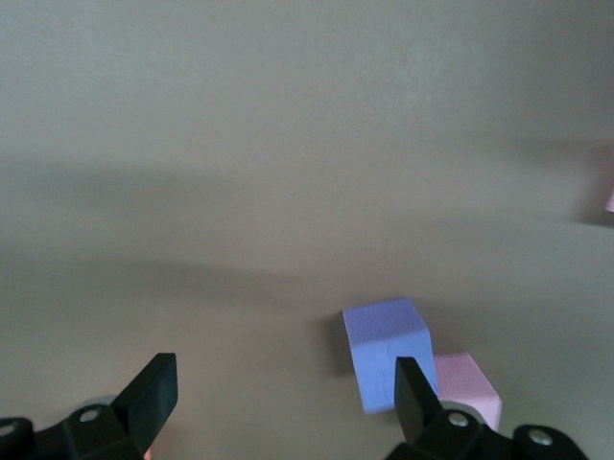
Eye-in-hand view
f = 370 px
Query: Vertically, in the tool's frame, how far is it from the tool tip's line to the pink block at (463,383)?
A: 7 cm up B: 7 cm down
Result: B
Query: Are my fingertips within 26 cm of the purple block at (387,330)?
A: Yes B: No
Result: A
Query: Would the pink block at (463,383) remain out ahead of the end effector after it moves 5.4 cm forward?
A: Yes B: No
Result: A
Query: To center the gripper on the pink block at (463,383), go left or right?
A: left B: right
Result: B
